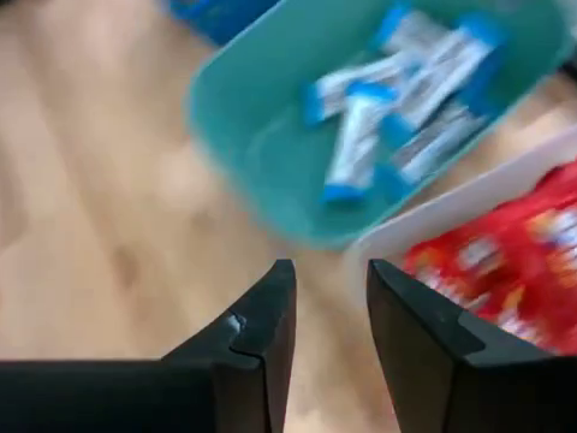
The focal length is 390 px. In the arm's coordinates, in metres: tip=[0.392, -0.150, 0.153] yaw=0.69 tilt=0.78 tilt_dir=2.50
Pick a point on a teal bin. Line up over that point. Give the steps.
Teal bin: at (309, 37)
Where the gripper would land: (375, 335)
Error right in the image ≈ -0.028 m
Error up in the image ≈ 0.196 m
Image right, in the arm's axes = (cos(yaw), sin(yaw)) = (cos(0.69), sin(0.69)) = (0.771, 0.637)
Image up, in the arm's axes = (-sin(yaw), cos(yaw)) = (-0.637, 0.771)
Move = error right · image right + error up · image up = -0.028 · (0.771, 0.637) + 0.196 · (-0.637, 0.771) = (-0.146, 0.133) m
New position = tip + move = (0.392, -0.150) + (-0.146, 0.133) = (0.246, -0.017) m
Length of the move = √((-0.146)² + 0.133²) = 0.197 m
Lined up before moving (within 0.02 m)? 0.197 ≥ 0.02, so no
